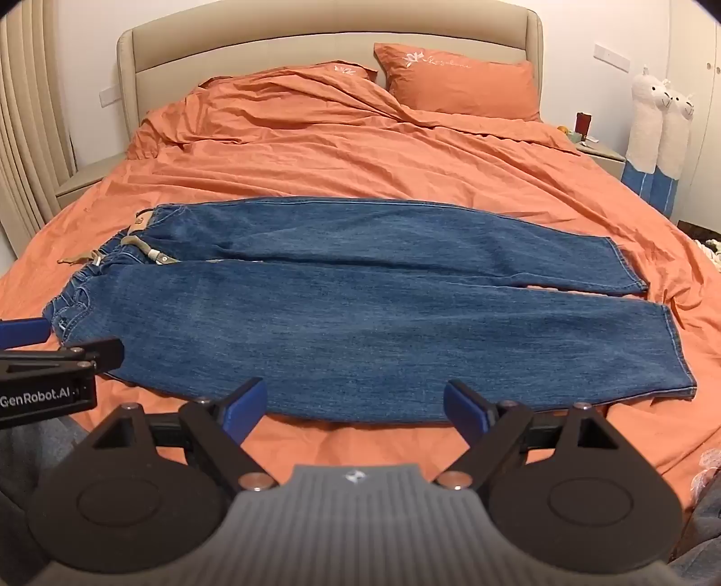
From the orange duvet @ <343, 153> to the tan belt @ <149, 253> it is 19.4 in.
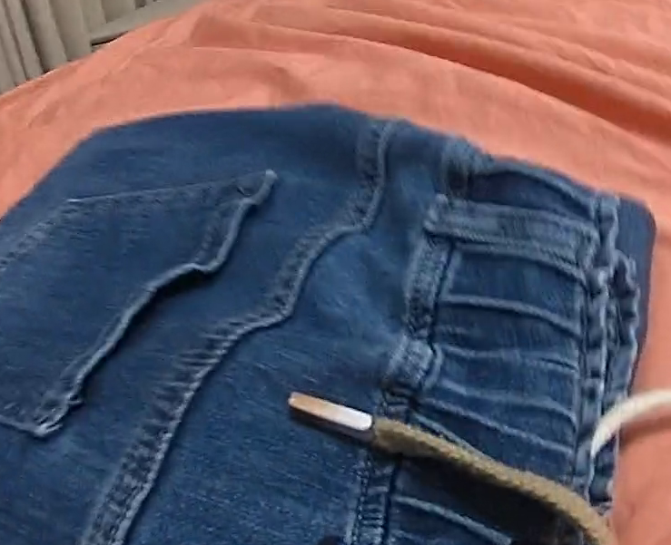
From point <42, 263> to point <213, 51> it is 11.3 in.
